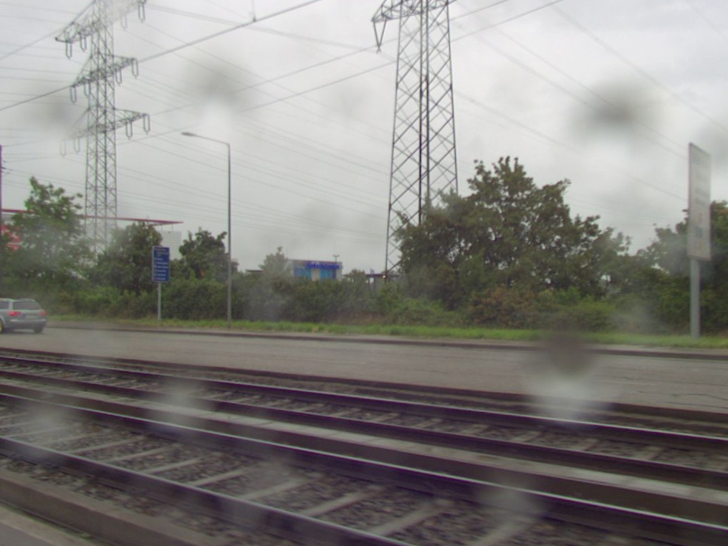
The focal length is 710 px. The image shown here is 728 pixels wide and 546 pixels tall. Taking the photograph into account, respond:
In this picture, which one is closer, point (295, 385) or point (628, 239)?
point (295, 385)

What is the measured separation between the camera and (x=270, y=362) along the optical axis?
17106 millimetres

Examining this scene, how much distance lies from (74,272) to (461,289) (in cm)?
2824

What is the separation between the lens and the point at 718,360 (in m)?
17.4

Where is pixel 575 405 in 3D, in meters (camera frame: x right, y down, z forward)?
(2.68, 1.63, 9.11)

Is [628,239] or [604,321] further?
[628,239]

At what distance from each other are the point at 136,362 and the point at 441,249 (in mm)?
21389

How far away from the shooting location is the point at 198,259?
56959 mm

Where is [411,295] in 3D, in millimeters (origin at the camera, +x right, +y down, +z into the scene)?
(2506, 1169, 37953)

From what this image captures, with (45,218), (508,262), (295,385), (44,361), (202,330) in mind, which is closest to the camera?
(295,385)

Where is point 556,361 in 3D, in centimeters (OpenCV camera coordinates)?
(483, 216, 1803)

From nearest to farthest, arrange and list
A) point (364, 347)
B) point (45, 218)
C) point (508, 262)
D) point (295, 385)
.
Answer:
point (295, 385), point (364, 347), point (508, 262), point (45, 218)

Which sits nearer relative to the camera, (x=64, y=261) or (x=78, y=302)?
(x=78, y=302)

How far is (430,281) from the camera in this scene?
116ft

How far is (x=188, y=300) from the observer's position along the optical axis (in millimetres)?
38292

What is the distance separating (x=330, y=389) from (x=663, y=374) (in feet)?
23.3

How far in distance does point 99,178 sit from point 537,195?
161ft

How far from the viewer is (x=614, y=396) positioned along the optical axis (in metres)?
10.9

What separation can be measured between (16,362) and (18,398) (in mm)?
6943

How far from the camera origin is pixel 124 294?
4312cm

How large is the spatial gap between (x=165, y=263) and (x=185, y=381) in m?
25.5

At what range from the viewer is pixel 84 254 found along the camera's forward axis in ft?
162

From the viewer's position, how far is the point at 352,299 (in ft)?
112
